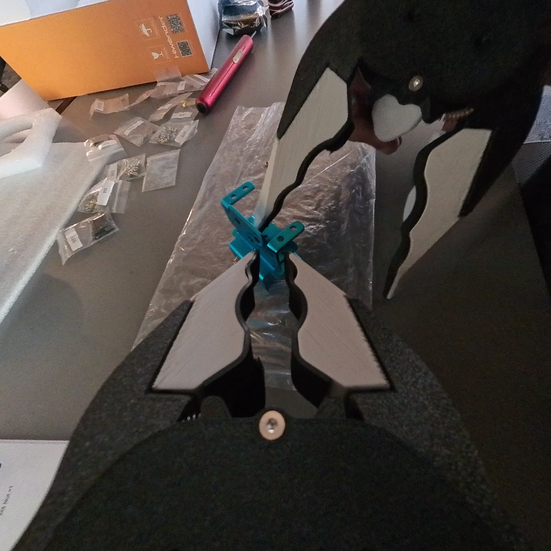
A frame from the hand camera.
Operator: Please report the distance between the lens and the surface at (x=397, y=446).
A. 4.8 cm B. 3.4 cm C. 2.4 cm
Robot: A. 4.8 cm
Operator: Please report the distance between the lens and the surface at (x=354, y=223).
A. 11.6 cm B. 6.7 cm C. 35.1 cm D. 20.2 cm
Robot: D. 20.2 cm
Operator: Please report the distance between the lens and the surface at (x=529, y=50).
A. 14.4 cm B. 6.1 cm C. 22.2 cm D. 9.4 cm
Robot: D. 9.4 cm
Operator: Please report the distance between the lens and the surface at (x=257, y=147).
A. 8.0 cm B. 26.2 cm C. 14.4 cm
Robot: B. 26.2 cm
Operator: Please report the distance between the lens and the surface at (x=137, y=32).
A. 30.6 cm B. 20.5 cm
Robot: A. 30.6 cm
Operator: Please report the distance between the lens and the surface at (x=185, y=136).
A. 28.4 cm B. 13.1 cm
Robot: A. 28.4 cm
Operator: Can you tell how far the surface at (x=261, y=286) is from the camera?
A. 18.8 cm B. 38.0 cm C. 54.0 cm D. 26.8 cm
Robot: A. 18.8 cm
